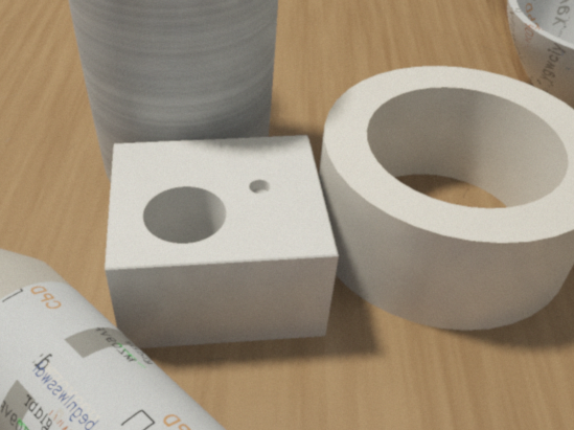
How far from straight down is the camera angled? 47 degrees
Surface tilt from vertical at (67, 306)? 58 degrees
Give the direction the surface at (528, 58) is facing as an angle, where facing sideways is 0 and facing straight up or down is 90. 30 degrees
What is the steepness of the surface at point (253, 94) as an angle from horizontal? 89 degrees
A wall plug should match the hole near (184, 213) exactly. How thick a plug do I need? 3 cm
